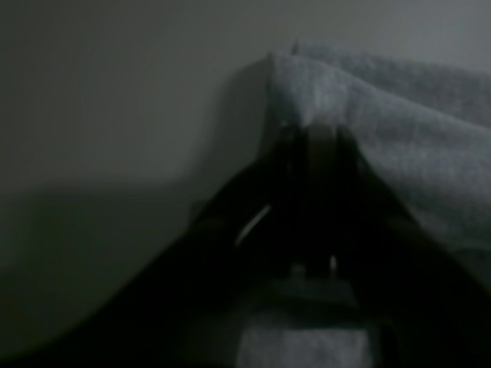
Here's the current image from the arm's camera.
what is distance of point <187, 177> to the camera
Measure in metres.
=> 0.164
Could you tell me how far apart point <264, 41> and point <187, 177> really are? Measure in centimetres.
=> 7.7
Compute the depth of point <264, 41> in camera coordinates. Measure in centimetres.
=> 17.9
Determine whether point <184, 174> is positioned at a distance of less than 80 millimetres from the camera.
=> no
